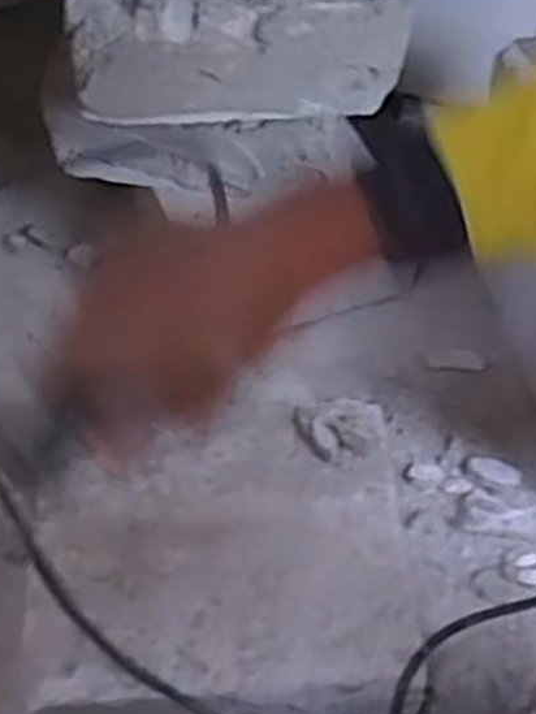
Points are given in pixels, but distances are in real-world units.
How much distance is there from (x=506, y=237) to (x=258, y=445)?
1.179ft

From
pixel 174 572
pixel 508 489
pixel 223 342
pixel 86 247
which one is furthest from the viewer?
pixel 86 247

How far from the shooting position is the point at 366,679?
1.947 ft

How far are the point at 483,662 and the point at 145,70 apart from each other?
47.2 cm

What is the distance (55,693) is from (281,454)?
21.0cm

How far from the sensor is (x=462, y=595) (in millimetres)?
733

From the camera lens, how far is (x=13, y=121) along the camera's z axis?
103.3 centimetres

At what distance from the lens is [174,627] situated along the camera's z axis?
1.970 ft

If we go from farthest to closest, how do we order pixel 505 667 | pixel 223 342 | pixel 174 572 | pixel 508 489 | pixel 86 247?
pixel 86 247
pixel 508 489
pixel 505 667
pixel 174 572
pixel 223 342

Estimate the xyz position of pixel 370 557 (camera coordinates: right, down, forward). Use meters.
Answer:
(0.064, 0.127, 0.643)

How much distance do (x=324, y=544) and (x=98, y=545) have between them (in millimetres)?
144

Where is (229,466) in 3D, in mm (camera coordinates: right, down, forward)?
(-26, 73, 672)

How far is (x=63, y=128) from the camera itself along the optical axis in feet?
2.610

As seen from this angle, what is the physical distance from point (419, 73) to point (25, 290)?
17.92 inches

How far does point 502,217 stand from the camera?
350 mm

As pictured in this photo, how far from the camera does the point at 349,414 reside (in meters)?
0.701

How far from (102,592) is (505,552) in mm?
311

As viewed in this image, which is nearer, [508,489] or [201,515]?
[201,515]

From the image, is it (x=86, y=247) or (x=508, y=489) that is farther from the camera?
(x=86, y=247)

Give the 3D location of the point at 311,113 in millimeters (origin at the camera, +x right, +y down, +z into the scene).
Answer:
(33, -184, 737)

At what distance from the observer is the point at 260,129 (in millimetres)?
755

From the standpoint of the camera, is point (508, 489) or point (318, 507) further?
point (508, 489)

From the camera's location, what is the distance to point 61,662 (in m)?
0.580
